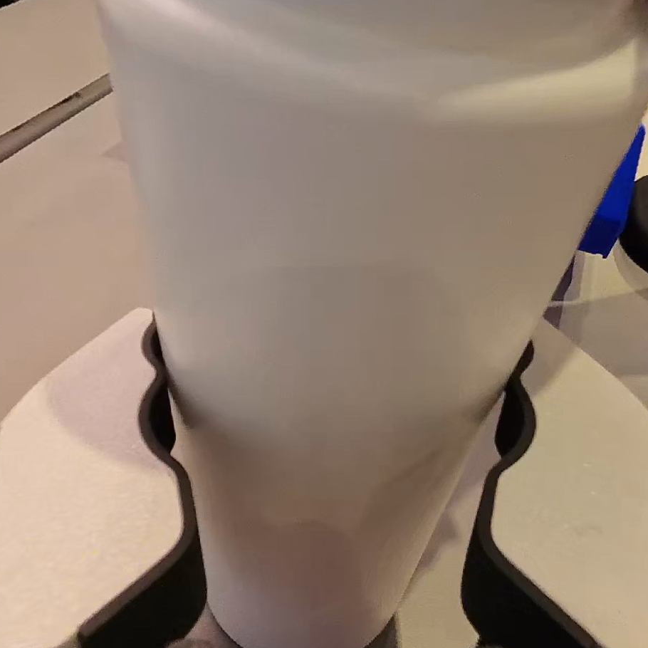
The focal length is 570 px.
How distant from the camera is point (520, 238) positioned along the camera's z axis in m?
0.068

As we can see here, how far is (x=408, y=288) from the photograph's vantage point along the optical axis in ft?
0.227

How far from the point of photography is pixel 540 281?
79 millimetres

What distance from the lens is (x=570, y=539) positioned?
7.1cm

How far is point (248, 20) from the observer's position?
5.5cm

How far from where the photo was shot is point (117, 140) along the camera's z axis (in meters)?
0.405

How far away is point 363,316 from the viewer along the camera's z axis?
72mm
